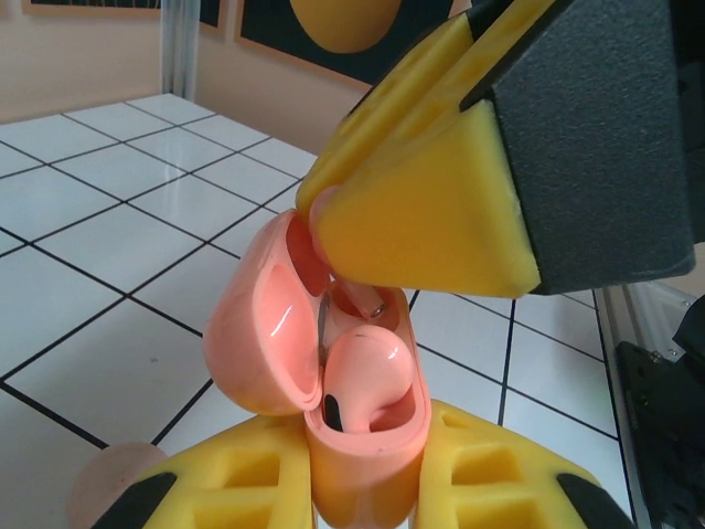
Prompt: Find the distance between the spot at (x=588, y=255) and the camera. [inches] Just the number.
Response: 2.9

Prompt: Guess how far the case @ (x=258, y=342) is from the lens. [inches] Just the number.
Response: 2.4

Prompt: For the log: distance between the spot at (x=677, y=145) and the case @ (x=258, y=342)? [inches] Just the number.
Response: 2.7

Prompt: Who is nearer to the camera, the spot at (x=46, y=73) or the spot at (x=401, y=467)?
Response: spot at (x=401, y=467)

